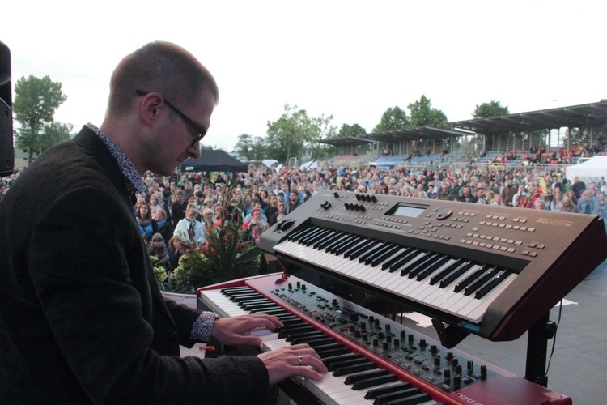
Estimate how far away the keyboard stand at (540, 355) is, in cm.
146.3
